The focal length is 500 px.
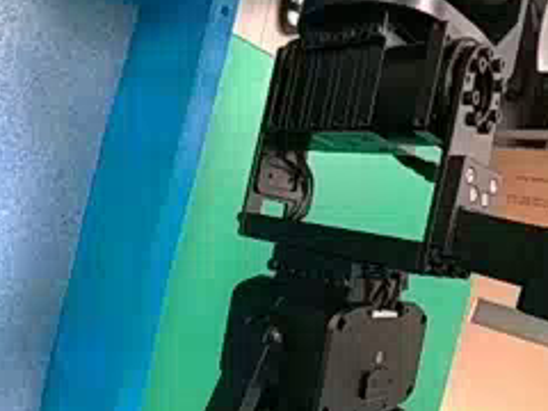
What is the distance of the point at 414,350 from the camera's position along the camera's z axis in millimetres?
234

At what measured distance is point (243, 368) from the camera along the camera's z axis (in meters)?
0.188

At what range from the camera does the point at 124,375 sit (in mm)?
297

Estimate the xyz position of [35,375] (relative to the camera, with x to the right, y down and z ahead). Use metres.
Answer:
(-0.178, 0.127, 0.346)

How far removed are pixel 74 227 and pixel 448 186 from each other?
0.884 feet

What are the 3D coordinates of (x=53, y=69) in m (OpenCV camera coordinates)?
(-0.149, -0.092, 0.325)

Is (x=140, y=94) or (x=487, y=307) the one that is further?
(x=487, y=307)

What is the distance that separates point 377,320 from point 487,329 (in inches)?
91.96

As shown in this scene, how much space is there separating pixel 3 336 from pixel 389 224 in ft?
1.619

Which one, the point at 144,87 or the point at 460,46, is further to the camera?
the point at 144,87

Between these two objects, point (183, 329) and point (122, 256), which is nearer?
point (122, 256)

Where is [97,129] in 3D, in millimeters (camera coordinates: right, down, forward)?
(-130, -56, 353)

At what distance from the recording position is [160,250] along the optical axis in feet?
0.996

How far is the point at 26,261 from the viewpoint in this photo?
1.083 feet

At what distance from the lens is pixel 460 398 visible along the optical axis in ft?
7.370

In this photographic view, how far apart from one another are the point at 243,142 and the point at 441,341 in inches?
23.55

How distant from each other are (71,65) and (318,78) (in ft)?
0.651

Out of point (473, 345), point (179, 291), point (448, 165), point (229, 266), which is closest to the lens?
point (448, 165)

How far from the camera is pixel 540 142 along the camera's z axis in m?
2.469

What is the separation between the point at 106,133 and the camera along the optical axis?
0.356 metres

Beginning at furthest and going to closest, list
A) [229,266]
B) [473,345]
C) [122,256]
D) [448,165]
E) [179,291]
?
1. [473,345]
2. [229,266]
3. [179,291]
4. [122,256]
5. [448,165]

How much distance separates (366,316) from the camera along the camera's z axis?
0.199 m

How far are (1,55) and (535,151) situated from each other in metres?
2.491
